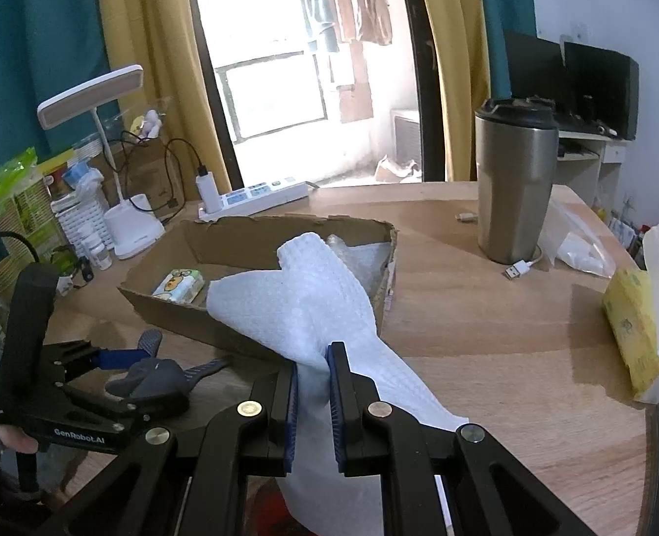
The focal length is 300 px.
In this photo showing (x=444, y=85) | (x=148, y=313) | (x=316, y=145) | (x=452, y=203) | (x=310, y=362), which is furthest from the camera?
(x=316, y=145)

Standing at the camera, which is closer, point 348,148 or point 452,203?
point 452,203

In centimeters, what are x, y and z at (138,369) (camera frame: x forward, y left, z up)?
(21.3, 16.3, -8.8)

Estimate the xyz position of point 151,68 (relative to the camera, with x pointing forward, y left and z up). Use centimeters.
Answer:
(49.3, 39.9, 46.3)

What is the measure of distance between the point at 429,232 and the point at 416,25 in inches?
39.47

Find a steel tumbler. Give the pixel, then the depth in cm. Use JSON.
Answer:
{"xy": [515, 181], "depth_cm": 23.3}

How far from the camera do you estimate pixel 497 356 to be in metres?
0.209

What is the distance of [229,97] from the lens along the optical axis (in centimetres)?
192.5

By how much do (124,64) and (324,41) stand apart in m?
1.137

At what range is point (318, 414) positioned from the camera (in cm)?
10.7

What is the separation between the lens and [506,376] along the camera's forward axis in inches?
7.58

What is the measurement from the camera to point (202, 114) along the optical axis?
55.4 centimetres

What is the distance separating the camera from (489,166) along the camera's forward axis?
24.7 cm

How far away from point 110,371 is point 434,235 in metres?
0.405

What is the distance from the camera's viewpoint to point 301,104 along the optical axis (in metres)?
2.147

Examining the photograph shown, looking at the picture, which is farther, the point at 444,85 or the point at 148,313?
the point at 444,85

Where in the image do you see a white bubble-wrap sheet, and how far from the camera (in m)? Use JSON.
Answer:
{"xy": [306, 304], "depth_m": 0.114}

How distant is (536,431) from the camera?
151 mm

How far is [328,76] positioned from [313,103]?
0.262 metres
